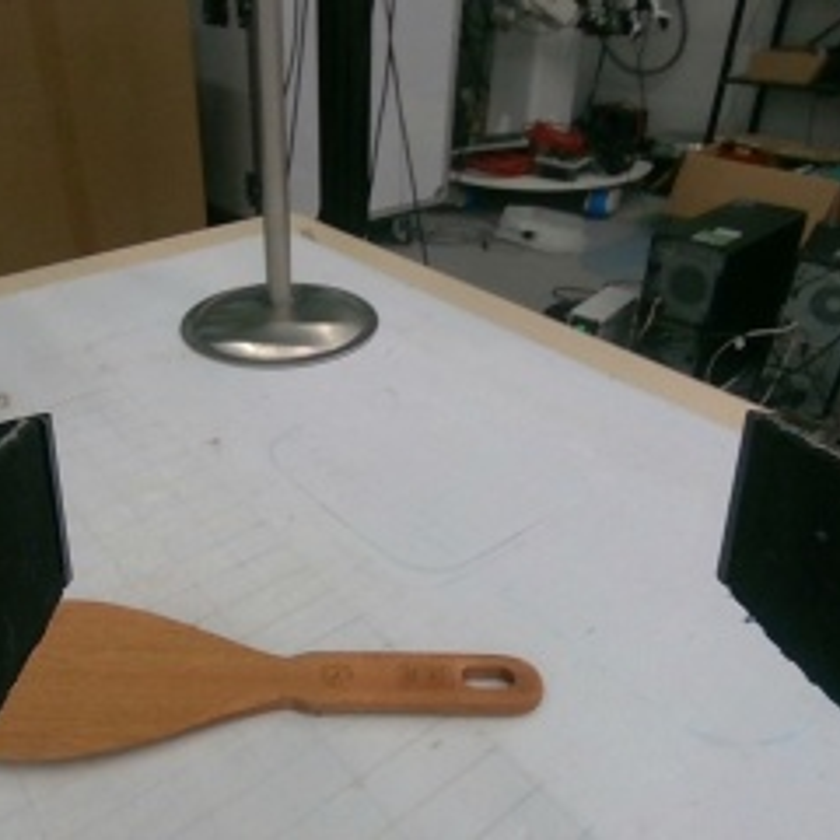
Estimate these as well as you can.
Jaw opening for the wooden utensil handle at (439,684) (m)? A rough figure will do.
0.02 metres
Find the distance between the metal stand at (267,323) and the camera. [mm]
561 millimetres
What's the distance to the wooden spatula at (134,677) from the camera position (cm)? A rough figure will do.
29 centimetres
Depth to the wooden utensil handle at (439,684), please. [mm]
283 millimetres
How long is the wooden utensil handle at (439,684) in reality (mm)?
91 millimetres
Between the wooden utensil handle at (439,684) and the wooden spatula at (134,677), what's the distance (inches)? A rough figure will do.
5 inches
